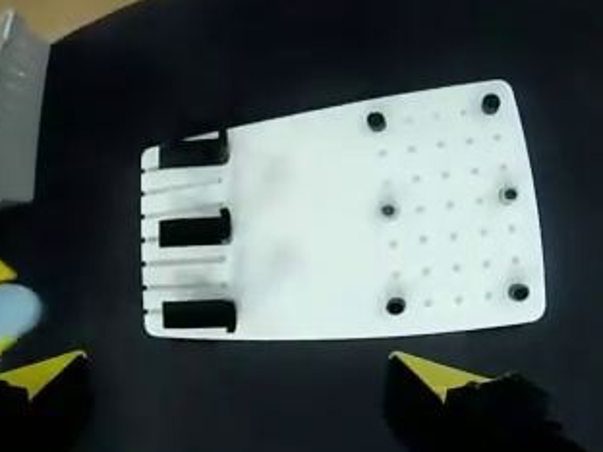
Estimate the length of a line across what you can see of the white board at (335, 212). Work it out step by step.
Actual span: about 16.0 cm
Endpoints: (325, 108), (349, 339)
Apparent span = sqrt((349 - 325)^2 + (339 - 108)^2) = 232 px
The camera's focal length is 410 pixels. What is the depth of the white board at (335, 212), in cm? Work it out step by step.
Depth = focal length * actual span / apparent span = 410 * 16.0 / 232 = 28.3 cm
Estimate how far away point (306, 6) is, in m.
0.305
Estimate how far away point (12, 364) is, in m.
0.408
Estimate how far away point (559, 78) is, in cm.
21.5
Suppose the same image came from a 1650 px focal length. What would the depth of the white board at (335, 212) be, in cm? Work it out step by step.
Depth = focal length * actual span / apparent span = 1650 * 16.0 / 232 = 113.8 cm
